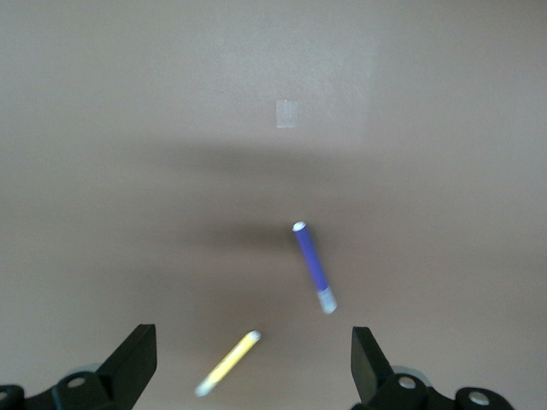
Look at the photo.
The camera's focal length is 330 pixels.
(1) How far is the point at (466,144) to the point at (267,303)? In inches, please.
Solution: Roughly 13 inches.
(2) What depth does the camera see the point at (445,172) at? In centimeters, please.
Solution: 40 centimeters from the camera.
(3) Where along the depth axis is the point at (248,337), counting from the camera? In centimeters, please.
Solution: 46 centimeters from the camera.
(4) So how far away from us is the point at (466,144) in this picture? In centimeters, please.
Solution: It's 39 centimeters away.
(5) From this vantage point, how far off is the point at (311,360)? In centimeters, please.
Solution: Close to 48 centimeters.
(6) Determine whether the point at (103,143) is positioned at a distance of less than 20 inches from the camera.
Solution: yes
